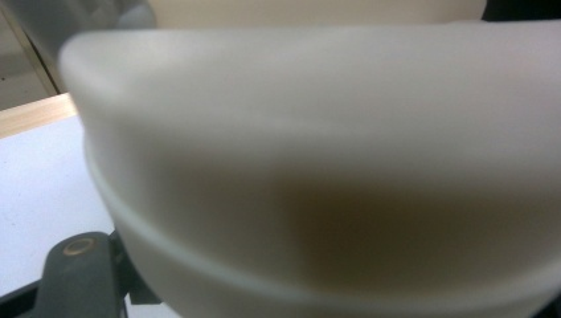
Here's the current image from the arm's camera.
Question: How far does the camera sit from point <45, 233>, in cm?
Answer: From where the picture was taken, point <45, 233> is about 14.6 cm away.

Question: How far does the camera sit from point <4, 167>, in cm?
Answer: From where the picture was taken, point <4, 167> is about 18.4 cm away.

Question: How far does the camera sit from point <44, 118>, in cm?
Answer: From where the picture was taken, point <44, 118> is about 27.3 cm away.

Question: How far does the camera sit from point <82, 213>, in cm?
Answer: From where the picture was taken, point <82, 213> is about 15.7 cm away.

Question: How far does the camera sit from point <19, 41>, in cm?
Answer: From where the picture was taken, point <19, 41> is about 98.4 cm away.

